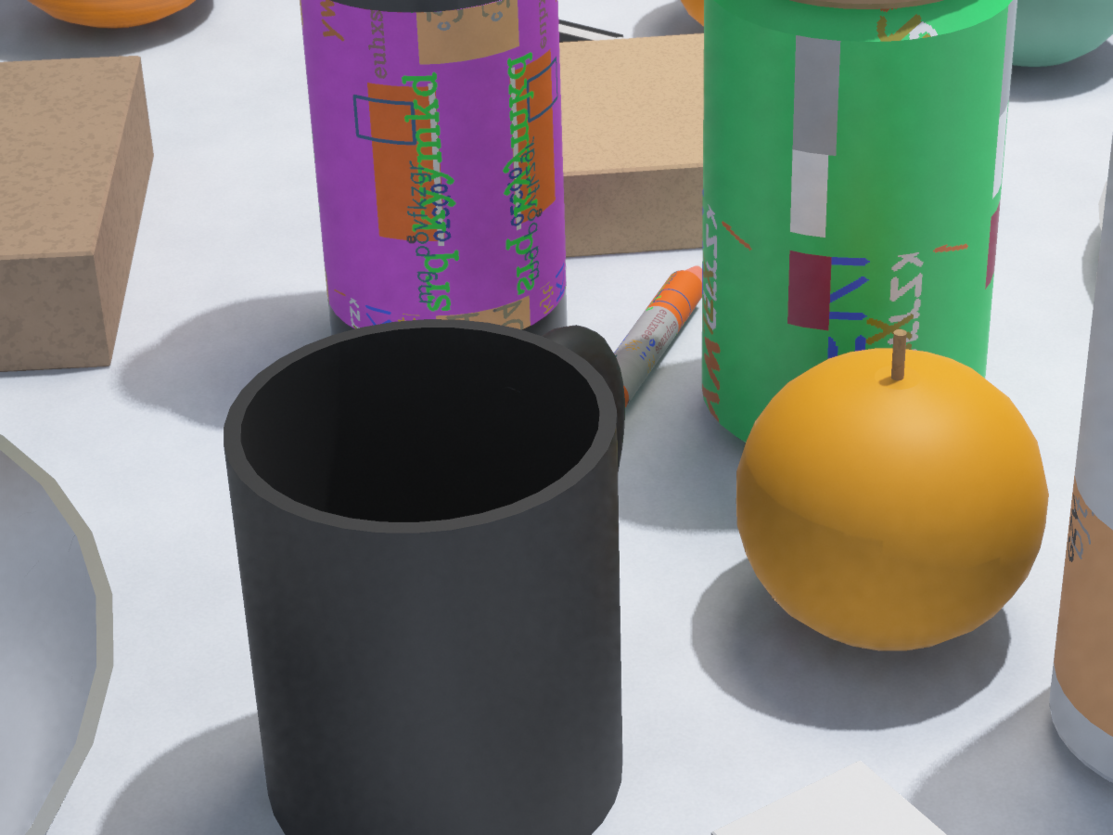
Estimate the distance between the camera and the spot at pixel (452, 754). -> 0.40 m.
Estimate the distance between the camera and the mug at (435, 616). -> 0.38 m.
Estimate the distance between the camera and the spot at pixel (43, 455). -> 0.54 m.
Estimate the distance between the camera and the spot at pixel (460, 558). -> 0.38 m.
